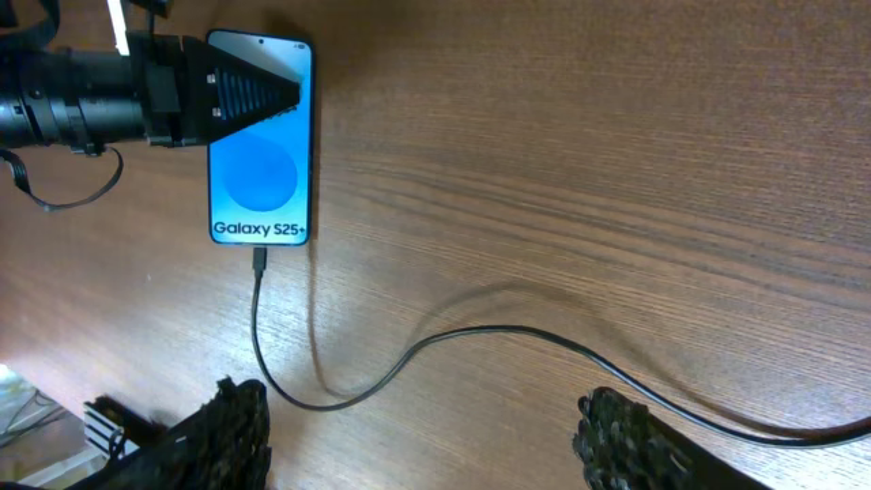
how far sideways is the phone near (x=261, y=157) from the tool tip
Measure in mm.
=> 136 millimetres to the left
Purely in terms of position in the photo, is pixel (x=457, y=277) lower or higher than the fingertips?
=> higher
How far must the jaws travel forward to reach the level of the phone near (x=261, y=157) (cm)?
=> around 27 centimetres
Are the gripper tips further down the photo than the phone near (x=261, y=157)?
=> yes
